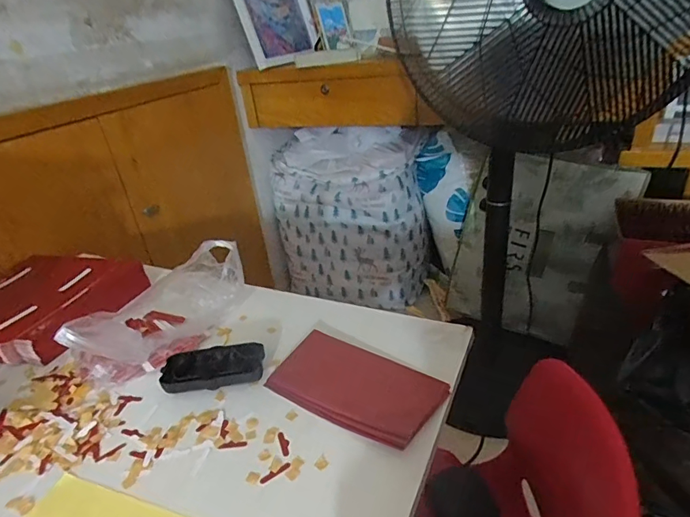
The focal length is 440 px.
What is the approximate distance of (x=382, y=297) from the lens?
149.8cm

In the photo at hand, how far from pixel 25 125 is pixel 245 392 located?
0.66 m

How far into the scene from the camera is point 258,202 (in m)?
1.47

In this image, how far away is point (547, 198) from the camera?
1084 mm

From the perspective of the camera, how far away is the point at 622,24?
63.2cm

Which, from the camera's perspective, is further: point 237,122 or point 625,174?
point 237,122

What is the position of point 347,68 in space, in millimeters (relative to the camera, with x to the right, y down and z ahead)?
(7, -503, 1168)

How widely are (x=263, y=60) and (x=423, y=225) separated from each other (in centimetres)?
69.2

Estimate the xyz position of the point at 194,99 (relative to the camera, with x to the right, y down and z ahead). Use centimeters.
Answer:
(-38.9, -41.2, 113.9)

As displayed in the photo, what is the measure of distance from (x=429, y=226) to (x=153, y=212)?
86.5cm

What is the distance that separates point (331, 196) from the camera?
136.9cm

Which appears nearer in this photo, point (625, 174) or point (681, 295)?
point (681, 295)

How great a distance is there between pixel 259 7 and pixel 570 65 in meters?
0.92

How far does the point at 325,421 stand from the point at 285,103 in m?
1.10

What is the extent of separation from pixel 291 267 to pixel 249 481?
3.816 ft

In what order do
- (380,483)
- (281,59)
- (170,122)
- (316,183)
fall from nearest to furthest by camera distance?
(380,483) → (170,122) → (281,59) → (316,183)

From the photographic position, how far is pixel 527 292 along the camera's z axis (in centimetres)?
118.9

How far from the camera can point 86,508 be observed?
14.97 inches

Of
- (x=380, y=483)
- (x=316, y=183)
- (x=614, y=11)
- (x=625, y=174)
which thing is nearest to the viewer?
(x=380, y=483)

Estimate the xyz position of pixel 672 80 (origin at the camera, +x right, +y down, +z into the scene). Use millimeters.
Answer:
(510, -278, 686)

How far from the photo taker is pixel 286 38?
134.6cm

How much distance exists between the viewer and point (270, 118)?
1.38 m

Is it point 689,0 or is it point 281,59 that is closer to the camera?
point 689,0
